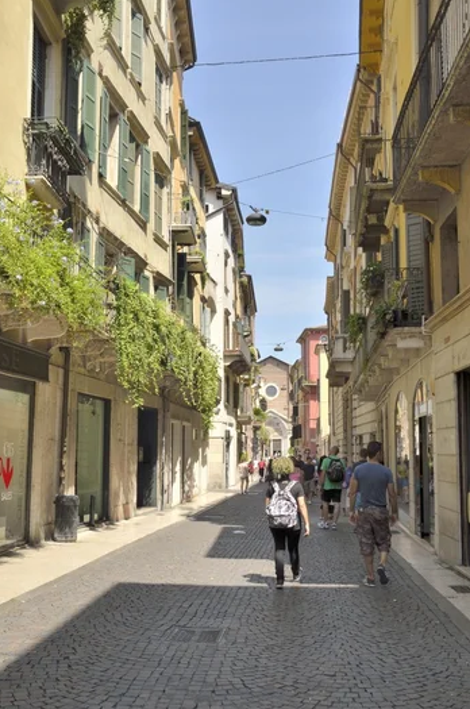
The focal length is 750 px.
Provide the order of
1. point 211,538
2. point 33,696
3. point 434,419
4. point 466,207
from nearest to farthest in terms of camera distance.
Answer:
point 33,696, point 466,207, point 434,419, point 211,538

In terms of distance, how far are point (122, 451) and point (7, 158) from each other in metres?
8.49

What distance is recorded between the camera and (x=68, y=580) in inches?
374

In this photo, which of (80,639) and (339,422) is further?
(339,422)

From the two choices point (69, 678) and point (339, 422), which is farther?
point (339, 422)

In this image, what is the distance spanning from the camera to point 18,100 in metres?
12.1

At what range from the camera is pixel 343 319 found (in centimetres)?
3252

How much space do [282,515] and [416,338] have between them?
5946mm

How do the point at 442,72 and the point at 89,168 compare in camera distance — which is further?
the point at 89,168

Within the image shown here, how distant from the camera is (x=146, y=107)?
820 inches

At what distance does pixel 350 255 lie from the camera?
31.2 m

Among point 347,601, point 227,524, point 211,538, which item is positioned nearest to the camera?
point 347,601

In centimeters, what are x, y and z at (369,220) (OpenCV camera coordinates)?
(348, -346, 1958)

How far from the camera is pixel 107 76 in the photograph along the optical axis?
17075mm

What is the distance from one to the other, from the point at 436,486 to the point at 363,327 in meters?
9.25

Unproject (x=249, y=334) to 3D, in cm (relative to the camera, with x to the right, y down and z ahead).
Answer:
(97, -139, 5177)

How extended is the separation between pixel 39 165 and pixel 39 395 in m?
3.90

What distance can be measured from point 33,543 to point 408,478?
7908 mm

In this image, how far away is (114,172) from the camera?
58.6 feet

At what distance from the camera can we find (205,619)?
286 inches

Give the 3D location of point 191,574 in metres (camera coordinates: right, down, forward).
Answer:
(-0.59, 2.96, 10.02)

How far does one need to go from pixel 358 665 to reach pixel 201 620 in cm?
197

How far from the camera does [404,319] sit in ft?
46.8
